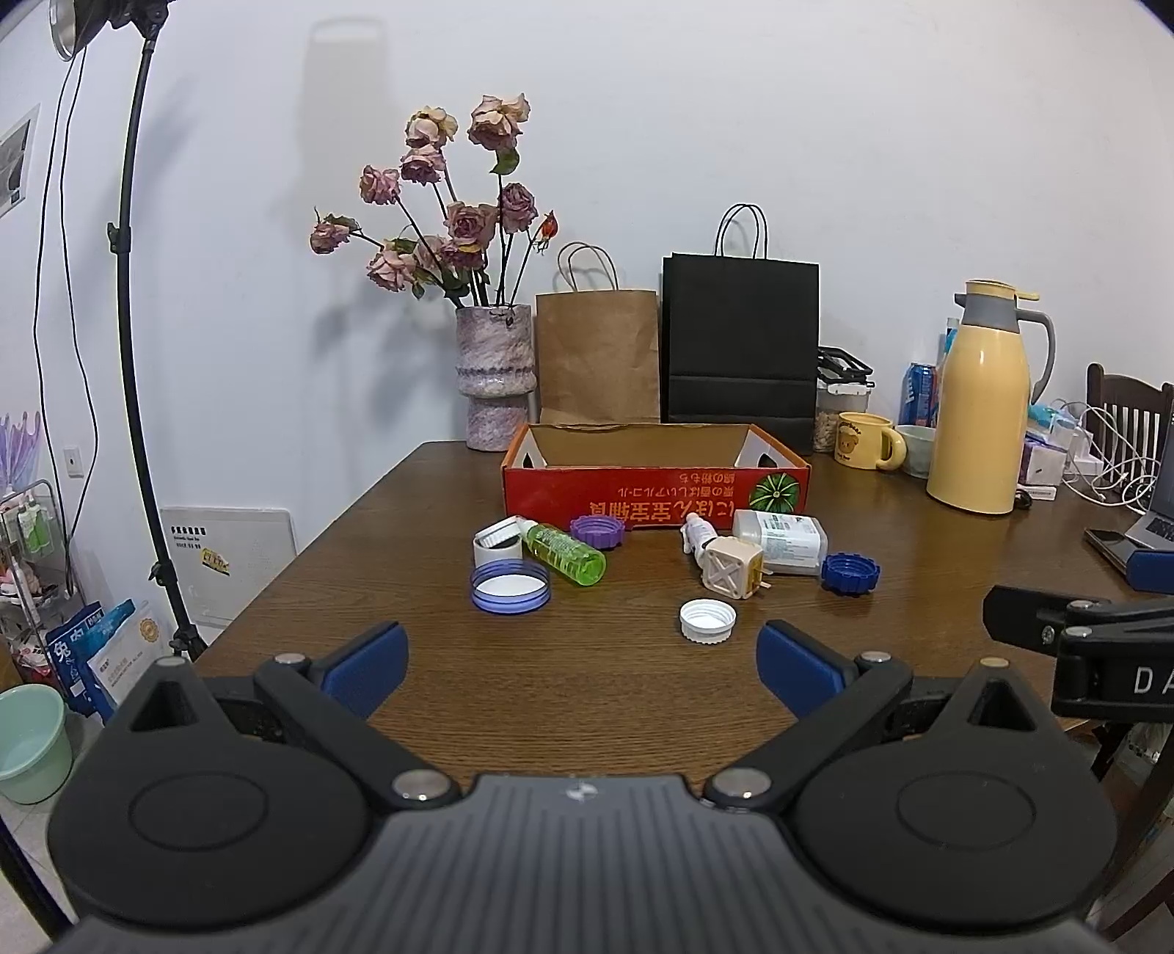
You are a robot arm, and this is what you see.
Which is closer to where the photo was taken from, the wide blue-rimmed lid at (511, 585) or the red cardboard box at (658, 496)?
the wide blue-rimmed lid
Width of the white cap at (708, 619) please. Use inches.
1.6 in
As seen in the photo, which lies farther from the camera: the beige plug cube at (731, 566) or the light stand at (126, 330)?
the light stand
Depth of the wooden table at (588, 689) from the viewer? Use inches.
13.1 in
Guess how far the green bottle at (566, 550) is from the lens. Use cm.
46.8 cm
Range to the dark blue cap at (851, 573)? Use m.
0.427 m
